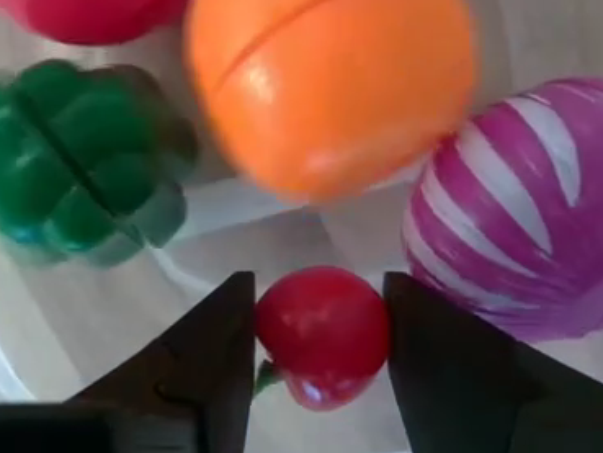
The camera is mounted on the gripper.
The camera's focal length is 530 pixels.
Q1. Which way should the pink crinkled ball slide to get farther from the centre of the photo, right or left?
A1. Right

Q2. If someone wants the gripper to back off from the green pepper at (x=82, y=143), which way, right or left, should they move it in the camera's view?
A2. Right

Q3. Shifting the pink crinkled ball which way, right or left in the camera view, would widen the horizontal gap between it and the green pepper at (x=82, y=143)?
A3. Right

